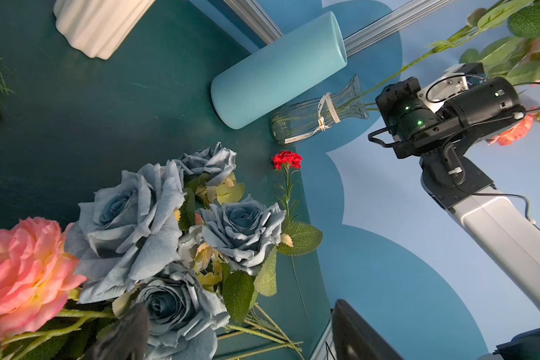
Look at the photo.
To carry something from the pink rose seen at (17, 281) over to the red carnation, which direction in the camera image does the arm travel, left or right?
(A) right (B) left
Answer: (A) right
If you rotated this photo by 180 degrees, would the pink rose seen at (17, 281) be the higher of the two, compared with the blue vase?
(A) no (B) yes
Answer: (B) yes
If the image were rotated 180 degrees, which side of the pink rose seen at (17, 281) would the red carnation be on, right or left?
(A) left (B) right
Answer: (A) left
Sorting the red carnation and the pink rose seen at (17, 281) by pixel row counted from the top, smallest first, which ends up first in the list: the pink rose seen at (17, 281) or the red carnation?
(A) the red carnation (B) the pink rose
Answer: (A) the red carnation
